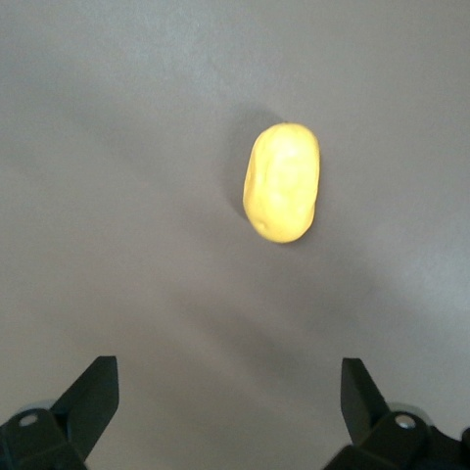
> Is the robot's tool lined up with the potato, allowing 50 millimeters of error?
No
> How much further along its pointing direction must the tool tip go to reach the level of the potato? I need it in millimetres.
98 millimeters
